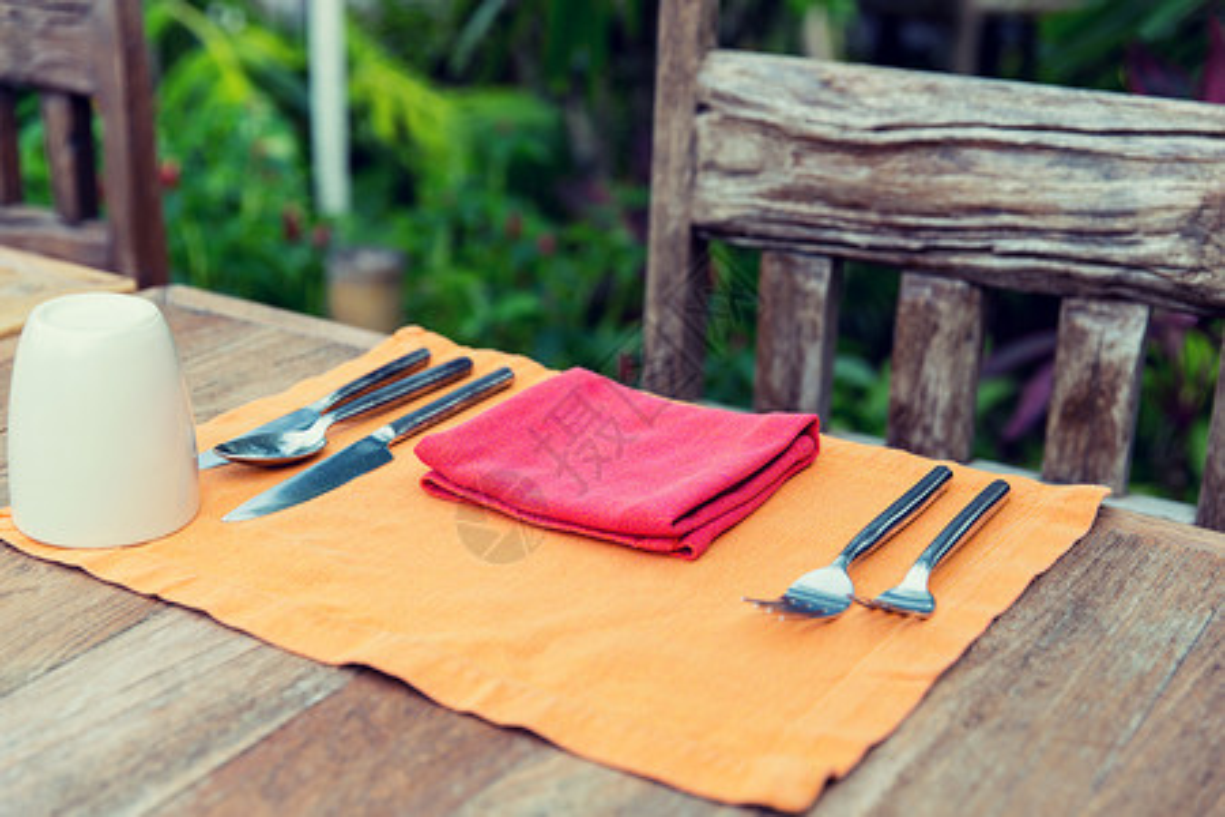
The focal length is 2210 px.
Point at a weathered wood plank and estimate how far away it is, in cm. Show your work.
Position in the image: (1095, 393)
Edges: (1084, 480), (1106, 303)
Size in the image = √((1106 - 1084)² + (480 - 303)²) = 178 px
Physical size ≈ 11.1 cm
Depth = focal length × physical size / size in the image = 2210 × 11.1 / 178 = 137.8 cm
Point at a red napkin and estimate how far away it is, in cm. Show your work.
Position in the image: (619, 461)
Edges: (417, 456), (804, 467)
Size in the image = √((804 - 417)² + (467 - 456)²) = 387 px
Physical size ≈ 19.8 cm
Depth = focal length × physical size / size in the image = 2210 × 19.8 / 387 = 113.1 cm
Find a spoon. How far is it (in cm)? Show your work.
Position in the image: (319, 428)
Edges: (232, 461), (469, 363)
Size in the image = √((469 - 232)² + (461 - 363)²) = 256 px
Physical size ≈ 13.5 cm
Depth = focal length × physical size / size in the image = 2210 × 13.5 / 256 = 116.5 cm
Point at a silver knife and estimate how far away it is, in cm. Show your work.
Position in the image: (366, 450)
Edges: (224, 521), (513, 374)
Size in the image = √((513 - 224)² + (521 - 374)²) = 324 px
Physical size ≈ 16.8 cm
Depth = focal length × physical size / size in the image = 2210 × 16.8 / 324 = 114.6 cm
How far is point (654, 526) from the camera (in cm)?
106.0
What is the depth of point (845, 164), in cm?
143.5
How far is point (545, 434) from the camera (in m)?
1.159
